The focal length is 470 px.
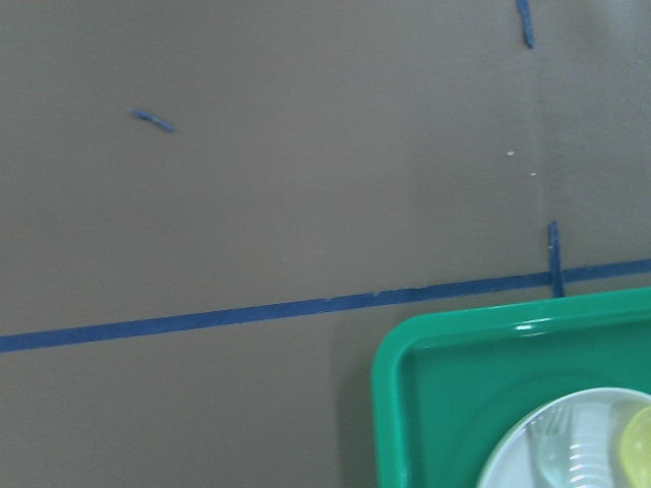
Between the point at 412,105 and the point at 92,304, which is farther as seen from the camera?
the point at 412,105

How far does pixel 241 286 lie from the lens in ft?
1.074

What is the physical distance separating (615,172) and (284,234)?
0.847 feet

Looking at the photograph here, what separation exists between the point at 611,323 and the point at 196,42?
36.3 centimetres

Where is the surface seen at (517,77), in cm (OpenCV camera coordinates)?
(14.6, -12.9, 36.1)

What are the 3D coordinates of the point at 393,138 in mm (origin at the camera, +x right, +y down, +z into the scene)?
(49, -79, 347)

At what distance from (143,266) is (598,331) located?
32.6 cm

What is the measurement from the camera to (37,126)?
0.319 meters

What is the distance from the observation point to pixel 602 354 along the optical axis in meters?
0.343

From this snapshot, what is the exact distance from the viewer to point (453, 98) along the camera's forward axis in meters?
0.354

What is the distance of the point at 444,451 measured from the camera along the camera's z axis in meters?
0.321

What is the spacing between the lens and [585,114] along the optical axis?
363 millimetres

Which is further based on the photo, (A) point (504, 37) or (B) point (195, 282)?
(A) point (504, 37)

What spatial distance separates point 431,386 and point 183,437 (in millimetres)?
170

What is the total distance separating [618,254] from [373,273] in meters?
0.189

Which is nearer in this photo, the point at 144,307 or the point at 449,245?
the point at 144,307

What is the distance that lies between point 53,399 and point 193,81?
0.766ft

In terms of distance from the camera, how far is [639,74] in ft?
1.219

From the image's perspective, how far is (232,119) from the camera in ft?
1.101

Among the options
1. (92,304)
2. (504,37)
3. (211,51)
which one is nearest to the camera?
(92,304)

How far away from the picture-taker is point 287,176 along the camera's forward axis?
0.337 meters

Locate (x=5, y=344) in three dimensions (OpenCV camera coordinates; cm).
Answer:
(-20.8, 6.3, 30.6)

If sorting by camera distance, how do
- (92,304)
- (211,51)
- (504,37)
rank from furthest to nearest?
(504,37) → (211,51) → (92,304)
